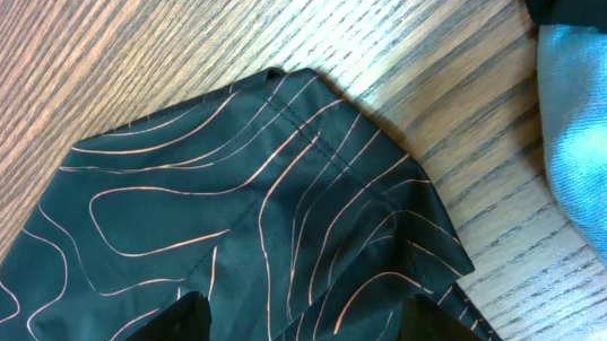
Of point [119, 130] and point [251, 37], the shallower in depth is point [251, 37].
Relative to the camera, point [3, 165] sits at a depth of 19.0 cm.
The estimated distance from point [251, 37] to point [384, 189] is 7.6 cm.
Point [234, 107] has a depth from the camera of 14.1 cm.
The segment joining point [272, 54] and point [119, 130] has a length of 7.8 cm.
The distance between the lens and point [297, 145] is 13.8 cm.
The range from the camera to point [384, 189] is 13.5 cm.
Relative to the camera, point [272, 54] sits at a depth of 13.9 cm.
